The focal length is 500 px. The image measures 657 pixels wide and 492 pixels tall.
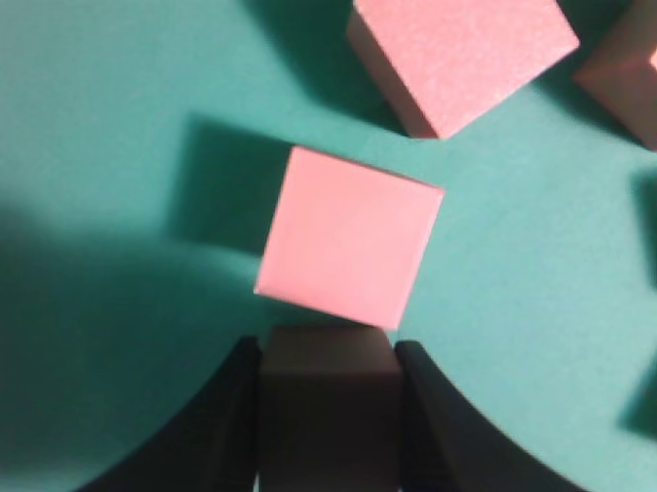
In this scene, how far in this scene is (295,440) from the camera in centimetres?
9.7

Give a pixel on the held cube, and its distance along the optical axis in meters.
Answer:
[325, 394], 0.096 meters

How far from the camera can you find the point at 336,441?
0.098 metres

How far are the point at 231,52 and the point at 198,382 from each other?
85 millimetres

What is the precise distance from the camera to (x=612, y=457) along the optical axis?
142mm

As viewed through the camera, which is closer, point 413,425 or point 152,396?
point 413,425

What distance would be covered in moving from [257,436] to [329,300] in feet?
0.102

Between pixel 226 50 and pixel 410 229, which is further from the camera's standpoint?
pixel 226 50

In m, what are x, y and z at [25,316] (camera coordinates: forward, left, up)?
(0.129, 0.077, -0.023)

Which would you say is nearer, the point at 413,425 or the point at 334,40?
the point at 413,425

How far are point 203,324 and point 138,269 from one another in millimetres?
22

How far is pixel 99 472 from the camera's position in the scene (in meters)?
0.137

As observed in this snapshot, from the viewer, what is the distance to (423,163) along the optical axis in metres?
0.126

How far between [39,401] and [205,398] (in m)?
0.072

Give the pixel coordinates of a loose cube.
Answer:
(349, 237)

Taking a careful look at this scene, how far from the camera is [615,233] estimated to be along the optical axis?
131 millimetres

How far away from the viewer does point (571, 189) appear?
0.424 ft

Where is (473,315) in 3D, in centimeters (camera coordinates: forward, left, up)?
(13.3, -3.8, -2.3)

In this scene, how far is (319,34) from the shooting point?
0.120 metres
